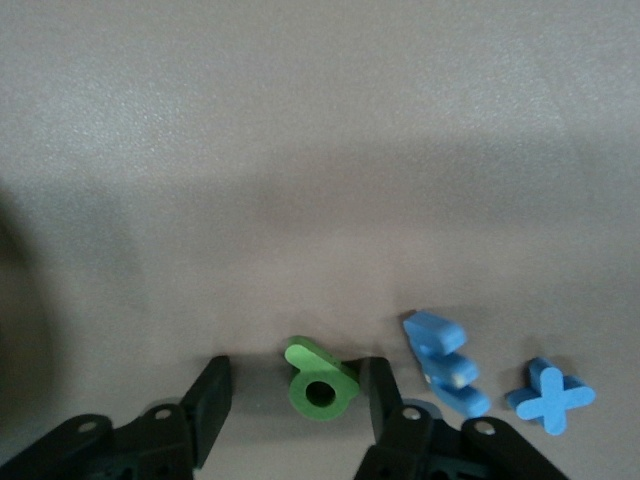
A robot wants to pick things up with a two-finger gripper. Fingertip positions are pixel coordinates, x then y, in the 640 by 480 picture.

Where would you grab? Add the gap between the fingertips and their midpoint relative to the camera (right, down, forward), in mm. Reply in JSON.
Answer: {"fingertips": [[393, 372], [492, 338]], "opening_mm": 38, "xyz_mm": [44, 41, 144]}

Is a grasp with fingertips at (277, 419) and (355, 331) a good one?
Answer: Yes

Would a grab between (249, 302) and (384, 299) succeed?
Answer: No

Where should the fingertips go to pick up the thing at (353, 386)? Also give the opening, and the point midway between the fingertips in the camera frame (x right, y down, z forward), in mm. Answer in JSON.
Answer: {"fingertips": [[280, 419], [348, 330]], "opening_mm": 46, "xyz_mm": [-4, 51, 149]}

